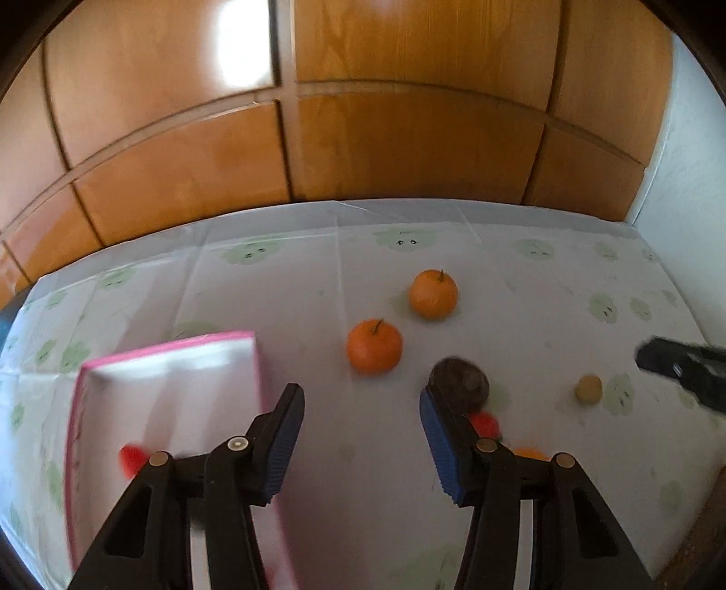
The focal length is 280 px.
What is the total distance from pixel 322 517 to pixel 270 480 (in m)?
0.10

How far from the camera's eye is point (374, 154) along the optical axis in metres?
0.33

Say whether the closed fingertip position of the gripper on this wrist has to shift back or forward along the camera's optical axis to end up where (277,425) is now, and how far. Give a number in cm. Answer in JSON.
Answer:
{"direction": "back", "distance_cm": 4.6}

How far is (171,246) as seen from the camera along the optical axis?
296 millimetres

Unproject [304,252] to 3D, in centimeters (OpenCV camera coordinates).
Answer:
(-5.9, -6.6, 28.0)

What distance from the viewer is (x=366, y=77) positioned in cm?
24.0

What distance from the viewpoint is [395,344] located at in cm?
18.5

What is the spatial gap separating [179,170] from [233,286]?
21.6 centimetres

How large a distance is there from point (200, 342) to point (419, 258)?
0.22 m

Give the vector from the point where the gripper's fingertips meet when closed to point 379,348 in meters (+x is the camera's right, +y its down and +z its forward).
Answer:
(0.012, -0.014, 0.049)

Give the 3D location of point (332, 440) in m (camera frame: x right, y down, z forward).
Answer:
(-0.018, 0.080, 0.167)

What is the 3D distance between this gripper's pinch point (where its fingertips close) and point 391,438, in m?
0.06

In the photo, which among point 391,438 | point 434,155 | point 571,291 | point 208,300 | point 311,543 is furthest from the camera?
point 434,155

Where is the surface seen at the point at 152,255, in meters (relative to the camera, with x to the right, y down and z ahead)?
(-0.275, -0.080, 0.286)

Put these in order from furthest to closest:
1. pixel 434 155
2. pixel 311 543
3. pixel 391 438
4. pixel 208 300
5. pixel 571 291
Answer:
1. pixel 434 155
2. pixel 571 291
3. pixel 208 300
4. pixel 391 438
5. pixel 311 543

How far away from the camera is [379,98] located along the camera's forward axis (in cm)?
26.6

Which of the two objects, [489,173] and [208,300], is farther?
[489,173]

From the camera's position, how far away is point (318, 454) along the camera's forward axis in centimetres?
16.0

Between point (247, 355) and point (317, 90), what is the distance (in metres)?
0.30

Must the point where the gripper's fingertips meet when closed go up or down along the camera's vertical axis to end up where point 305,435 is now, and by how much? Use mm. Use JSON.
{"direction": "down", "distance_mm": 43}

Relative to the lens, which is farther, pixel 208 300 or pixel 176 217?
pixel 176 217

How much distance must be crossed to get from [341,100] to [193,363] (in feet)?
1.06

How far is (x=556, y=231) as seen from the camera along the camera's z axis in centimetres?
33.7

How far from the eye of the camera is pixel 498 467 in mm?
63

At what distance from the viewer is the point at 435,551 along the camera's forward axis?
0.393 ft

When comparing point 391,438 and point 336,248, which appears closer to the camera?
point 391,438

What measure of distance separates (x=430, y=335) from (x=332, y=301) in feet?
0.29
